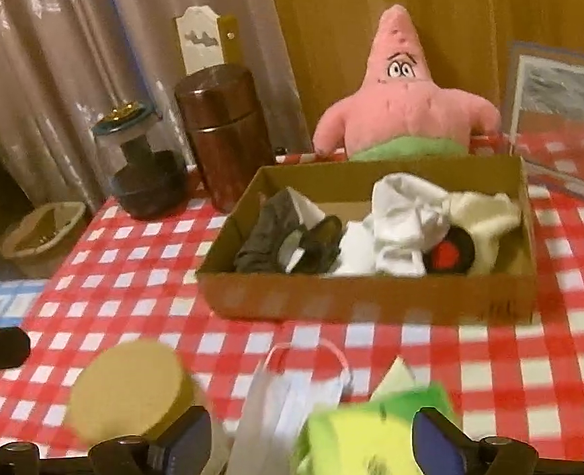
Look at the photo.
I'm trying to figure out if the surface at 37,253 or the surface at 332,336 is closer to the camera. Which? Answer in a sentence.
Between the surface at 37,253 and the surface at 332,336, the one that comes first in depth is the surface at 332,336.
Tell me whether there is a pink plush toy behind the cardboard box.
Yes, a pink plush toy is behind the box.
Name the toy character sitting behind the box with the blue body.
The toy's body is pink; it looks like Patrick Star.
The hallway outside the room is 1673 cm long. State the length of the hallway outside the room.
The hallway outside the room is 1673 cm long.
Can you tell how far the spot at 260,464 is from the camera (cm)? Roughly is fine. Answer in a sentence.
The spot at 260,464 appears at a camera distance of 37 centimeters.
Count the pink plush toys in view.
There is one pink plush toy.
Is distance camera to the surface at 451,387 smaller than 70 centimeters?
Yes.
